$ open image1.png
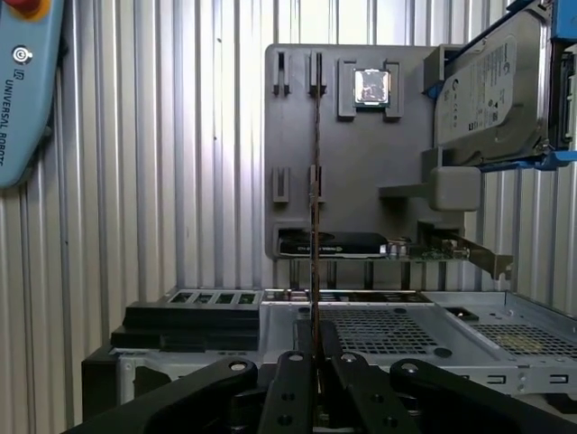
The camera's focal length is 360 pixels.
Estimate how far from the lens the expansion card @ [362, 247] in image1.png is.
Roughly 29.4 centimeters.
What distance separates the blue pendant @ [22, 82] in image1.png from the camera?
Estimated at 32.2 centimeters.
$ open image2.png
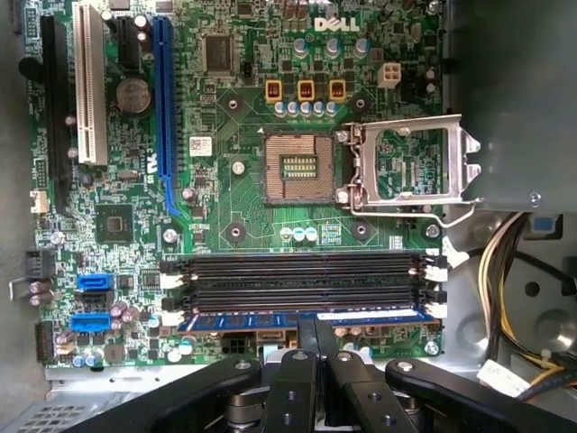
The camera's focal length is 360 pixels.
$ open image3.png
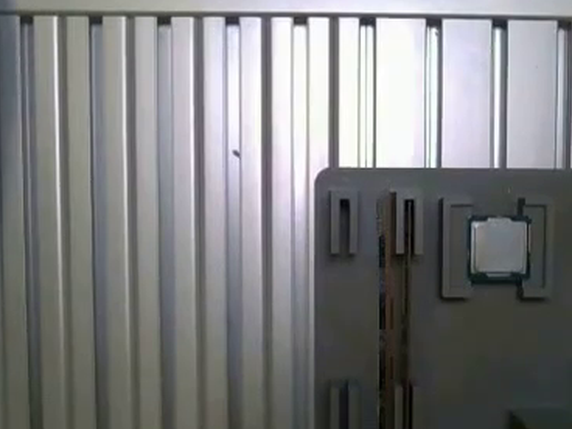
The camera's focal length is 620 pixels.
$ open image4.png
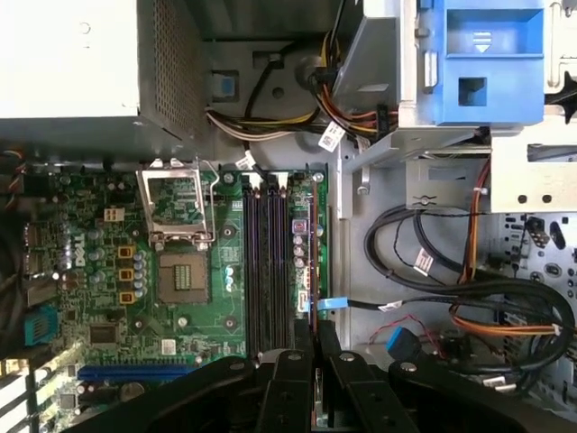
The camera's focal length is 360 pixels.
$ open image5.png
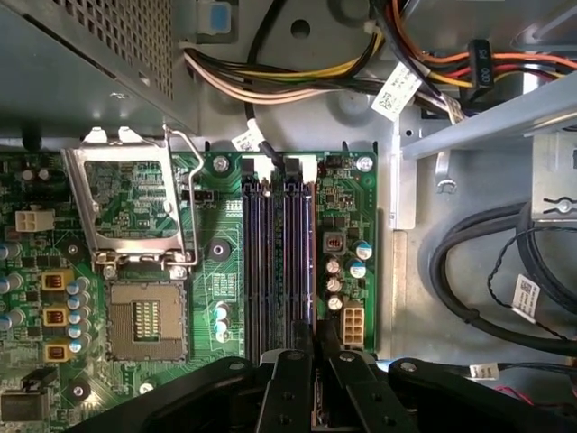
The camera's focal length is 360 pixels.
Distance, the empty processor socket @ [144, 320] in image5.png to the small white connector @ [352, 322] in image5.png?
Close to 10.6 centimeters.
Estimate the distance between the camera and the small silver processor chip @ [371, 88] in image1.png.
Roughly 34.5 centimeters from the viewpoint.
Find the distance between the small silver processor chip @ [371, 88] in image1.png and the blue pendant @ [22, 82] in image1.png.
Estimated: 32.5 centimeters.
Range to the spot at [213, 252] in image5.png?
18.1 centimeters or so.
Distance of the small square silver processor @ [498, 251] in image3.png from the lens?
Its depth is about 34.0 centimeters.
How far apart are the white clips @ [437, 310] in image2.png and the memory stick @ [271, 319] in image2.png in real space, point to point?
9.3 centimeters
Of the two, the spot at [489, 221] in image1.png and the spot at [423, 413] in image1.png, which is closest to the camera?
Should be the spot at [423, 413] in image1.png.
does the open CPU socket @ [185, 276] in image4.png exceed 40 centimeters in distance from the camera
Nope
